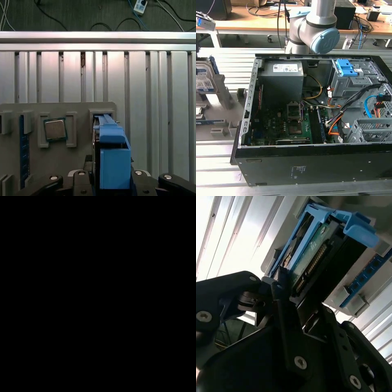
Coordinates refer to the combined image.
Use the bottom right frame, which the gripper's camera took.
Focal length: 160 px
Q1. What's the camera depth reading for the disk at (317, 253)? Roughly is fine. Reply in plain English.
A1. Its depth is about 109 mm.

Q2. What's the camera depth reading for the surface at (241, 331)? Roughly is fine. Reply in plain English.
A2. Its depth is about 1416 mm.

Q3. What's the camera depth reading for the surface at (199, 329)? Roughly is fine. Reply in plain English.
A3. Its depth is about 61 mm.

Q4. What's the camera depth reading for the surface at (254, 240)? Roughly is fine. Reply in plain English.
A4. Its depth is about 265 mm.

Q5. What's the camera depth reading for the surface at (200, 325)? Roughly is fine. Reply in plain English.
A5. Its depth is about 62 mm.

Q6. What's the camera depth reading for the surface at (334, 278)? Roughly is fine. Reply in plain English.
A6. Its depth is about 108 mm.

